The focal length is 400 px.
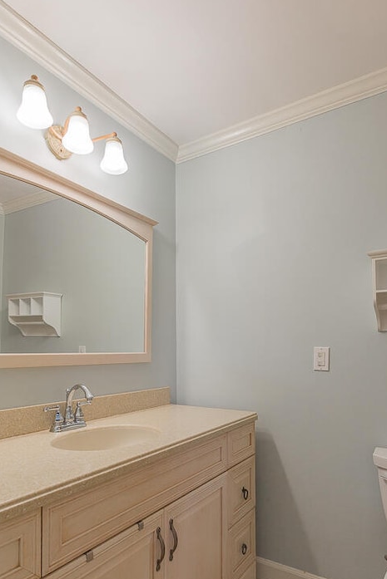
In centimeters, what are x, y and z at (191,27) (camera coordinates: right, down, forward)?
(-1, -101, 165)

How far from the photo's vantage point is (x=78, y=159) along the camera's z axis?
181 centimetres

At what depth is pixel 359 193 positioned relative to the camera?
191 cm

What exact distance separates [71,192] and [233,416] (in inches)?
48.4

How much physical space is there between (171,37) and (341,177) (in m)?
0.97

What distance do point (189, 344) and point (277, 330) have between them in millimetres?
543

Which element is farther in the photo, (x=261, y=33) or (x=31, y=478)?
(x=261, y=33)

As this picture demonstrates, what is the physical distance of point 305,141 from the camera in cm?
209

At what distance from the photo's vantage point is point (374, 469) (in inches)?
67.0

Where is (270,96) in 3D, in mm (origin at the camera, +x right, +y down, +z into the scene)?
(378, -937, 2061)

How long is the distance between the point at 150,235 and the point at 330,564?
1.85 meters

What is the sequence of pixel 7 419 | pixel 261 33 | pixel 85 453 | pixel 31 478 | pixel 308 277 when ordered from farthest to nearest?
pixel 308 277 → pixel 261 33 → pixel 7 419 → pixel 85 453 → pixel 31 478

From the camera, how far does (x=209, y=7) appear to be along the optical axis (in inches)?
61.8

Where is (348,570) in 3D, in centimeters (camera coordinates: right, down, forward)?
(70, 127, 170)

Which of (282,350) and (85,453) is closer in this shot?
(85,453)

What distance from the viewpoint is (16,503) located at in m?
0.79

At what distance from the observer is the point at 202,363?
7.38ft

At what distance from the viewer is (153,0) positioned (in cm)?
154

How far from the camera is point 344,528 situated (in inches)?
68.4

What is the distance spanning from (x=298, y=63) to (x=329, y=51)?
0.13 m

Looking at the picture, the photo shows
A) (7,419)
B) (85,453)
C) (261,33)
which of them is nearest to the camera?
(85,453)

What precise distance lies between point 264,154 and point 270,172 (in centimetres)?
11
